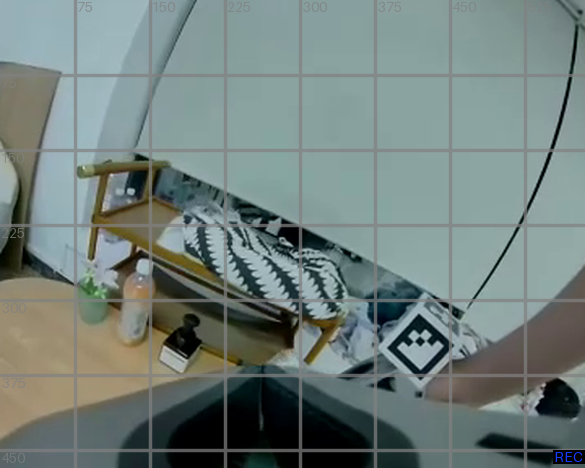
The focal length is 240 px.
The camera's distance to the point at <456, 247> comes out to 1046 mm.
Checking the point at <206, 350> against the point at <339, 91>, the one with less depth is the point at <206, 350>.
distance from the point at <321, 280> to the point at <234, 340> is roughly 359 mm
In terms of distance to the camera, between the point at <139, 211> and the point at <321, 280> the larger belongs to the point at <139, 211>.
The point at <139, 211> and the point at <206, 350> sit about 454 mm from each other.
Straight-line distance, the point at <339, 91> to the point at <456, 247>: 848 mm.
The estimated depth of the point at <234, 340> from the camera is 699 mm.
